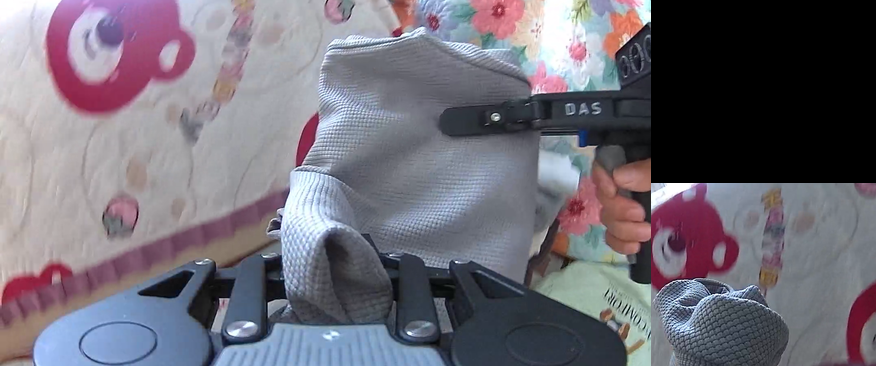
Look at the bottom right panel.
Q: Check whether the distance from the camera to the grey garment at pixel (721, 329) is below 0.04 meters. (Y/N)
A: N
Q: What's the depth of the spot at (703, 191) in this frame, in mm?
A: 525 millimeters
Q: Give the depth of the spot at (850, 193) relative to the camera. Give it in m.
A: 0.464 meters
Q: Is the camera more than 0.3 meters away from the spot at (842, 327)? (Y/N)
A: Y
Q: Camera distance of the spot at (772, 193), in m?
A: 0.495 meters
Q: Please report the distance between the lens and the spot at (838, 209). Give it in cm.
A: 47.2 centimeters
